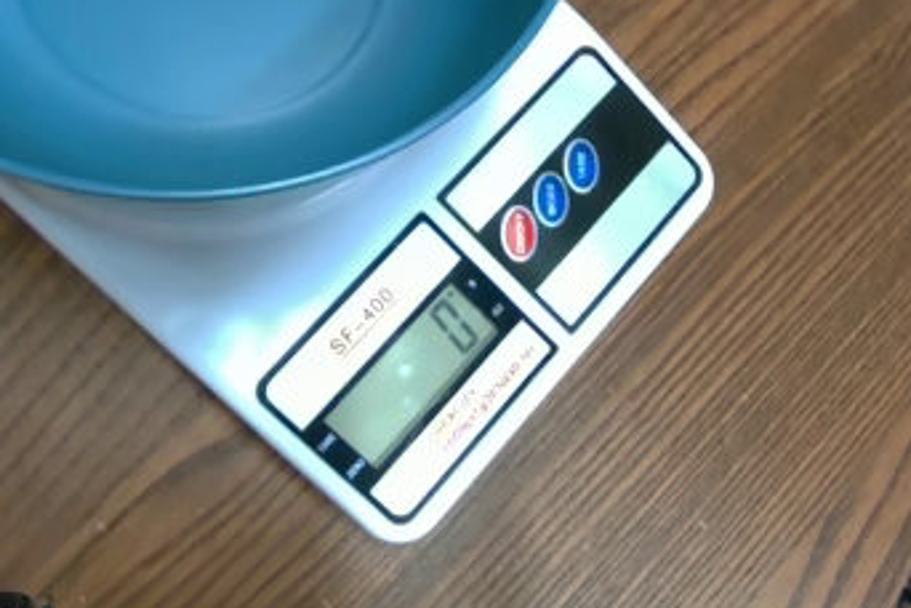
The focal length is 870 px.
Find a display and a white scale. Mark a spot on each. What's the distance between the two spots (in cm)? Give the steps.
Display: pixel (448, 337), depth: about 24.1 cm
White scale: pixel (382, 300), depth: about 23.5 cm
Gap across the image: about 2.1 cm
Depth gap = 24.1 - 23.5 = 0.6 cm
Total distance = sqrt(gap across the image^2 + depth gap^2) = sqrt(2.1^2 + 0.6^2) = 2.2 cm
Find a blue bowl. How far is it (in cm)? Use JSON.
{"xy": [158, 28], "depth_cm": 21.3}
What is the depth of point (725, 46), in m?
0.291
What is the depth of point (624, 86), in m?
0.260
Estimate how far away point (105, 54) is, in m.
0.209
